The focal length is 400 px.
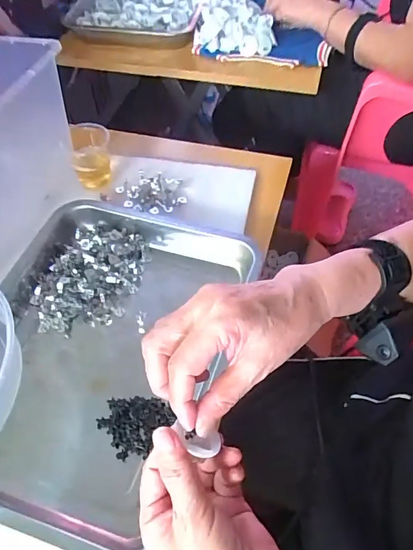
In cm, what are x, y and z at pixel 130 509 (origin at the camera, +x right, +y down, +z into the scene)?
(-6.9, 21.3, 33.2)

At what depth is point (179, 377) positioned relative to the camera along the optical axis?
0.242 meters

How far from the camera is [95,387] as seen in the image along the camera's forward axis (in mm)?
410

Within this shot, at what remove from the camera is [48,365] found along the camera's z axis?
0.429 meters

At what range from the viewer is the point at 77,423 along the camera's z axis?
383 millimetres

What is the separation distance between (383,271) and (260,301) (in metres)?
0.125

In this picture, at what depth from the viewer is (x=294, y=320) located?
10.64 inches

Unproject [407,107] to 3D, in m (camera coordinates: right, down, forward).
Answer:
(0.358, -0.287, 0.775)

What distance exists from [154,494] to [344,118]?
797mm

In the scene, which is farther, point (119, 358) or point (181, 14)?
point (181, 14)

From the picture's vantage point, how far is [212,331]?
0.244 meters

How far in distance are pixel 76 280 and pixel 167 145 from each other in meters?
0.284

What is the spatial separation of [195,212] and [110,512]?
1.261ft

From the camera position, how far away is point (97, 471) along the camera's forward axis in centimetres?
35.5

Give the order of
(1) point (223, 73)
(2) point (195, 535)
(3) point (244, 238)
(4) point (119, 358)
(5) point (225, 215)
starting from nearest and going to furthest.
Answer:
1. (2) point (195, 535)
2. (4) point (119, 358)
3. (3) point (244, 238)
4. (5) point (225, 215)
5. (1) point (223, 73)

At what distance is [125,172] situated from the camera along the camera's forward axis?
61.4cm

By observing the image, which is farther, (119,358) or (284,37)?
(284,37)

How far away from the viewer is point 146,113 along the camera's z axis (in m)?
1.191

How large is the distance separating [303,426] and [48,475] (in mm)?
282

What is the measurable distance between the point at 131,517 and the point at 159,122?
1.093 meters

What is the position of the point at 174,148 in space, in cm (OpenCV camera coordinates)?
(-5.0, -18.3, 64.9)

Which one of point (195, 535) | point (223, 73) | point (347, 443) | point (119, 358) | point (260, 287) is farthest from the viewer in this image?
point (223, 73)

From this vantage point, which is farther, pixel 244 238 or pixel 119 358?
pixel 244 238
